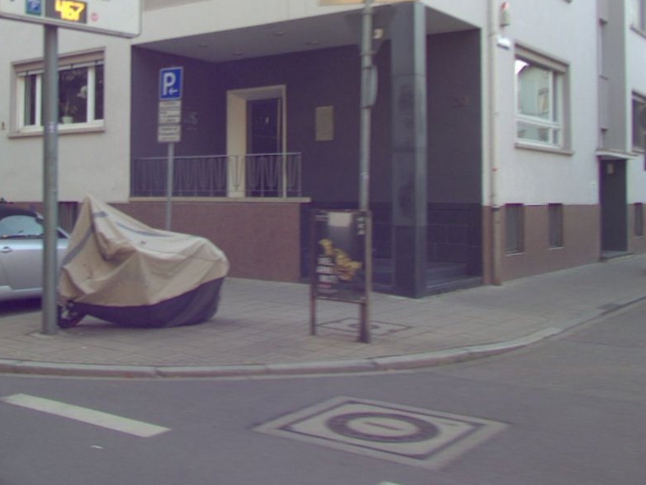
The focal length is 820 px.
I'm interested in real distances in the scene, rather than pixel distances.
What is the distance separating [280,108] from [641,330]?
809cm

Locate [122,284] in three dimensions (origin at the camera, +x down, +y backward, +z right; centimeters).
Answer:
(43, -812, -201)

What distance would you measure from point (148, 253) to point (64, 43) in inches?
331

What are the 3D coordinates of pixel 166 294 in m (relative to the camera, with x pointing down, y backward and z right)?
(0.54, -8.53, -1.64)

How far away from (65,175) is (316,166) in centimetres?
480

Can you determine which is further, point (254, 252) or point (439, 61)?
point (439, 61)

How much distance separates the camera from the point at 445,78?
1404 centimetres

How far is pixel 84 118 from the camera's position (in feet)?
59.4

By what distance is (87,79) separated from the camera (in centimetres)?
1498

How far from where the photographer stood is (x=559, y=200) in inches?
674

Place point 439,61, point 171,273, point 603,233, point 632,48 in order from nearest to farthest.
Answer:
1. point 171,273
2. point 439,61
3. point 603,233
4. point 632,48

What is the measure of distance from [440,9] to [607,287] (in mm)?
5467

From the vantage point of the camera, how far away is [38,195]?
15581 mm

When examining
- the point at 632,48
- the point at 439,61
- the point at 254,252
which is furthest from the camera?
the point at 632,48

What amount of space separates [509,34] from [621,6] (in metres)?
8.18

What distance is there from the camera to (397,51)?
14.4 meters

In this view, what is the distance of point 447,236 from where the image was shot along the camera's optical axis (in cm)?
1413

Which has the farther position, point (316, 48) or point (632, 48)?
point (632, 48)

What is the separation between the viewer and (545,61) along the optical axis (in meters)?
16.7

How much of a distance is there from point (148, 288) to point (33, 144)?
8.61m

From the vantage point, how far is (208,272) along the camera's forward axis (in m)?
8.93

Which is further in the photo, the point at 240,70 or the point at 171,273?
the point at 240,70

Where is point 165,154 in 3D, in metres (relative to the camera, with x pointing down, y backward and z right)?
(-1.59, -15.14, -2.96)
